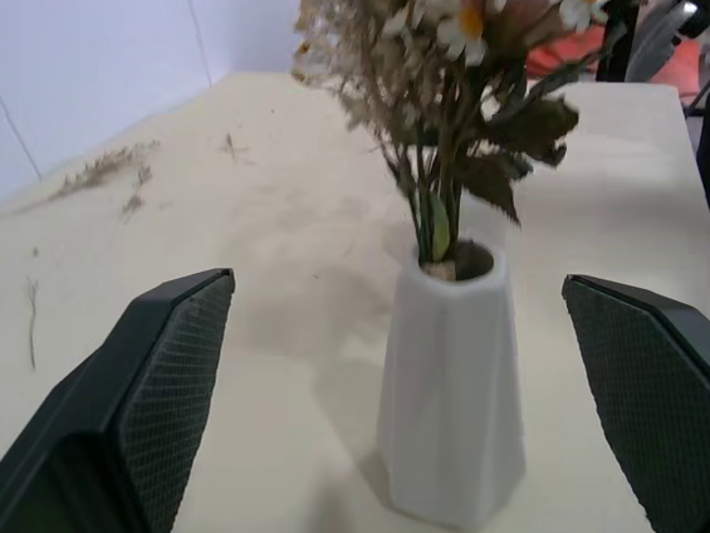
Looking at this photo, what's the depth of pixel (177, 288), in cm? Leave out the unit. 8.6
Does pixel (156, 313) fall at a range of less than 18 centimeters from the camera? Yes
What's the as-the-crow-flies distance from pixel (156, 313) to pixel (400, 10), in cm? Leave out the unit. 12.3
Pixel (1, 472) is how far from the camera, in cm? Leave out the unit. 5.5
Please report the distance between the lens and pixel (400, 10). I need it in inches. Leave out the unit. 5.9
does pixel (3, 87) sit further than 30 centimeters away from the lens Yes
